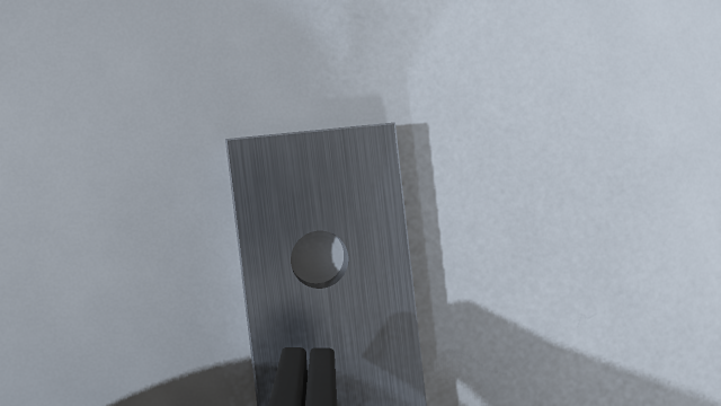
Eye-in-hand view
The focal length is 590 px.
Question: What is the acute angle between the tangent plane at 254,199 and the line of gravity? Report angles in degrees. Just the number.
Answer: 90

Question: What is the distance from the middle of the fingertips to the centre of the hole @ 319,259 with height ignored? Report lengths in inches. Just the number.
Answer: 0.8

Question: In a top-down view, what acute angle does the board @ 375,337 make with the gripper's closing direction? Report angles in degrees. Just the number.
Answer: 82

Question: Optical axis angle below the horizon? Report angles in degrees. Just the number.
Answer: 81

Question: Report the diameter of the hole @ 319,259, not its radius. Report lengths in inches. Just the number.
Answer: 0.6

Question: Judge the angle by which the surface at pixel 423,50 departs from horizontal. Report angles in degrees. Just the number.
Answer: 0

